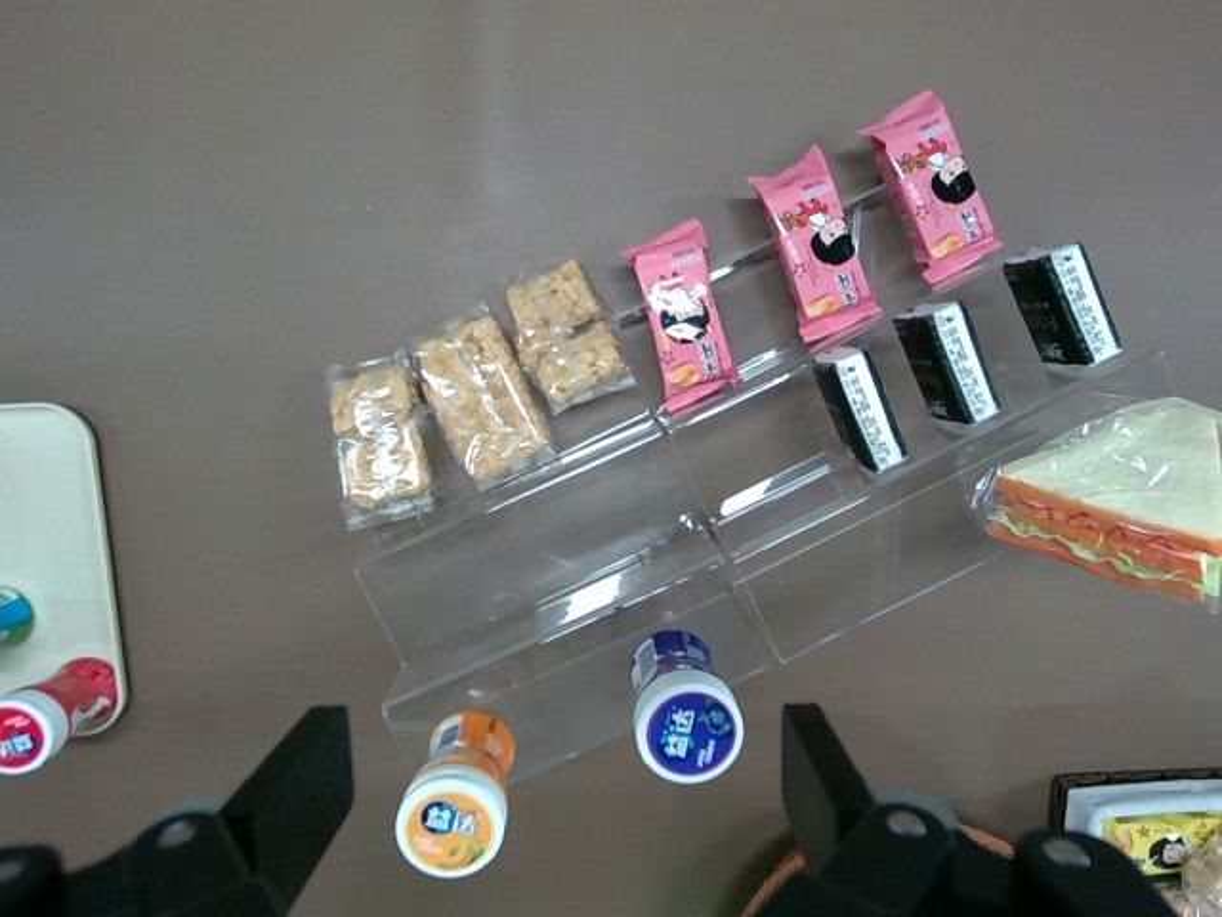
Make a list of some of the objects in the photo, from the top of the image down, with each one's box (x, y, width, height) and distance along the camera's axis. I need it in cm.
1. pink snack package: [861, 90, 140, 198], 49.6 cm
2. pink snack package: [748, 145, 134, 199], 50.5 cm
3. clear plastic display stand: [357, 189, 815, 590], 59.1 cm
4. pink snack package: [622, 220, 117, 193], 50.9 cm
5. wrapped sandwich: [985, 397, 237, 211], 37.1 cm
6. white tray: [0, 403, 128, 331], 57.2 cm
7. blue labeled white bottle: [632, 630, 113, 153], 36.7 cm
8. orange capped bottle: [395, 711, 121, 168], 36.8 cm
9. brown basket: [1048, 768, 174, 61], 62.9 cm
10. yellow snack package: [1102, 812, 120, 65], 63.0 cm

